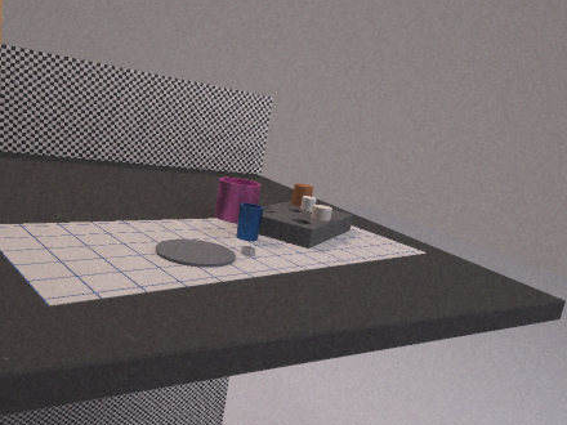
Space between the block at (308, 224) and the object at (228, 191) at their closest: 0.8 cm
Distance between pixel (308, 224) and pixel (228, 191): 14.0 cm
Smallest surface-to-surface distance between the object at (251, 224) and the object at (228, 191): 6.4 cm
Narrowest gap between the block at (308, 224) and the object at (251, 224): 1.8 cm
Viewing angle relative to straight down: 79 degrees
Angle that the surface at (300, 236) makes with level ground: 90 degrees
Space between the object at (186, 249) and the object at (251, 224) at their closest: 5.9 cm
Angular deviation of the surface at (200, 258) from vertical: 89 degrees
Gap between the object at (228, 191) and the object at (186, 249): 14.1 cm
